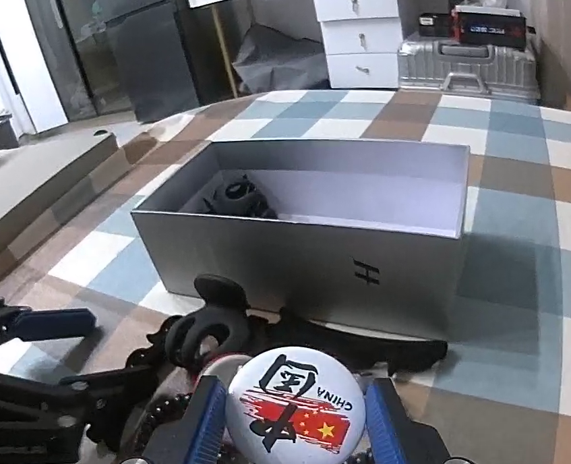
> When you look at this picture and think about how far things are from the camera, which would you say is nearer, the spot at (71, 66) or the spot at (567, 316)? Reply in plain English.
Going with the spot at (567, 316).
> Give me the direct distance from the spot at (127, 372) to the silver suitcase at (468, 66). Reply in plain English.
Estimated: 133.6 cm.
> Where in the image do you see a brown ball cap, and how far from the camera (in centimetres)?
I'd need a view that shows the brown ball cap, and this one doesn't.
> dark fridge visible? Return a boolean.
True
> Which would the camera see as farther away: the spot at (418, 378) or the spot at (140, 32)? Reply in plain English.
Farther: the spot at (140, 32)
